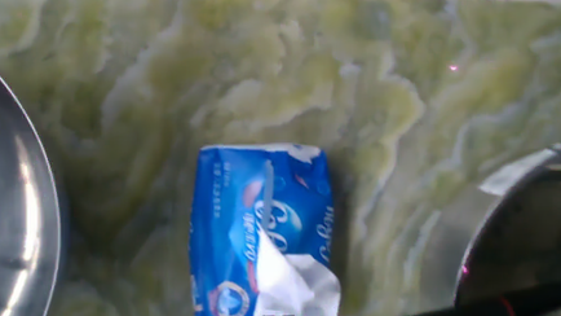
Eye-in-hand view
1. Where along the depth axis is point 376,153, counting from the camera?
18.8 inches
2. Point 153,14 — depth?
18.2 inches
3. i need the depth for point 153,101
18.2 inches
